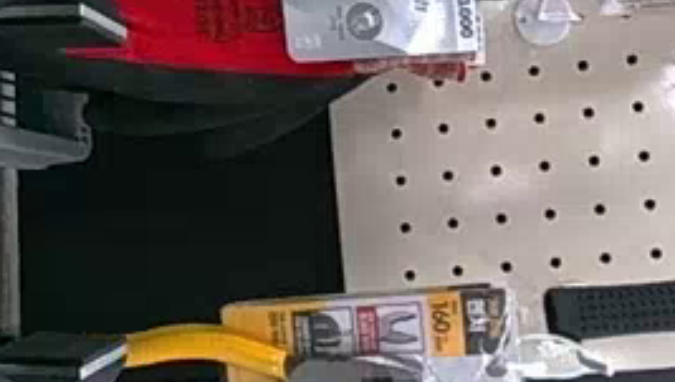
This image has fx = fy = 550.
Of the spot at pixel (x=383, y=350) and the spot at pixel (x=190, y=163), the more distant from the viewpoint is the spot at pixel (x=190, y=163).
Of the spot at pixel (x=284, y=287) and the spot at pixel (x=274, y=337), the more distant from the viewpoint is the spot at pixel (x=284, y=287).
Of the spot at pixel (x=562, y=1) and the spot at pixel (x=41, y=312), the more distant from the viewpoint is the spot at pixel (x=41, y=312).
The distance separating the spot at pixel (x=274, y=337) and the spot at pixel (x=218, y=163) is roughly 0.164 metres.
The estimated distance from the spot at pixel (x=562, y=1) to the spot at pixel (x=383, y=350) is 0.237 metres.
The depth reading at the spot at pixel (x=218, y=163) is 0.385 metres.
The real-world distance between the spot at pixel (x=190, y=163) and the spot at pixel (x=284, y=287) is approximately 0.108 metres.
